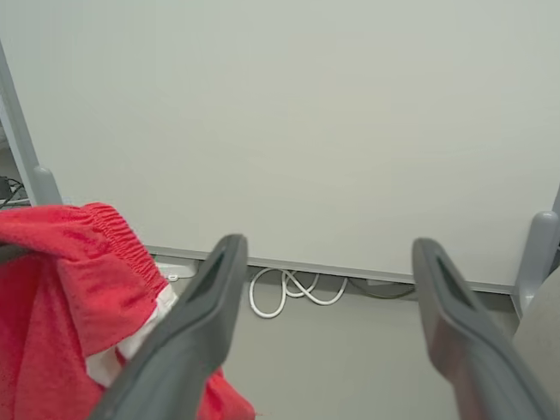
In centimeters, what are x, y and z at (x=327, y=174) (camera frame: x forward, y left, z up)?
(72.8, -8.2, 6.2)

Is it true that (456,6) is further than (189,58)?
No

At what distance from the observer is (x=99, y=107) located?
2.611ft

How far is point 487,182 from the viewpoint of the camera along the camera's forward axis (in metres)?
0.651

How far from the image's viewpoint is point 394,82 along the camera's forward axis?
624 mm

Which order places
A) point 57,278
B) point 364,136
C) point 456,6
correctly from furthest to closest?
point 364,136
point 456,6
point 57,278

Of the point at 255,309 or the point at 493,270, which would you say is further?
the point at 255,309

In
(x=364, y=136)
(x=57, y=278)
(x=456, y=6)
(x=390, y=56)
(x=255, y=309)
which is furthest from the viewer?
(x=255, y=309)

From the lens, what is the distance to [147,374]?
7.0cm

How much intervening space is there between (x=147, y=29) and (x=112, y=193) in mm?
334

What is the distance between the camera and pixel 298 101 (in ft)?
2.238

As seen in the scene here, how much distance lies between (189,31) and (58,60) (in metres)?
0.255

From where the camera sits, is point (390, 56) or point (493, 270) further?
point (493, 270)

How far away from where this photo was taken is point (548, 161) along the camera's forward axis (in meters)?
0.608

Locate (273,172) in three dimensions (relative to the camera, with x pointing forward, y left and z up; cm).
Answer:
(75.6, 1.0, 6.6)

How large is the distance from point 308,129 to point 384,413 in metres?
0.467

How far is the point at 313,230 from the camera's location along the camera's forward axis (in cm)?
79.0

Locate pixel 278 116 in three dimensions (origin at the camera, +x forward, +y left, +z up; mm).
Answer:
(703, 2, 154)

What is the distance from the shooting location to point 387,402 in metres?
0.630

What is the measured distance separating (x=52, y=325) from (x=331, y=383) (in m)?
0.569

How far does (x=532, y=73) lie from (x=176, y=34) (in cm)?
54.0

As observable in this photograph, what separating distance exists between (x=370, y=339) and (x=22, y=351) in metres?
0.644

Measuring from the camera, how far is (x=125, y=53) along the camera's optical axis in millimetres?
730
